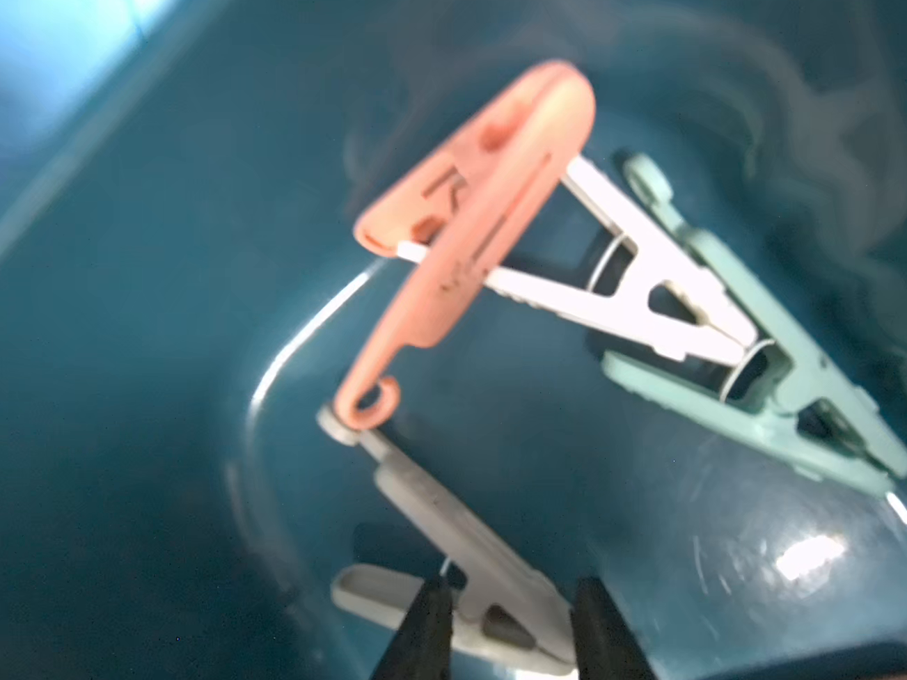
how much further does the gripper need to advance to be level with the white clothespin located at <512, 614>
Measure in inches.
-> 0.2in
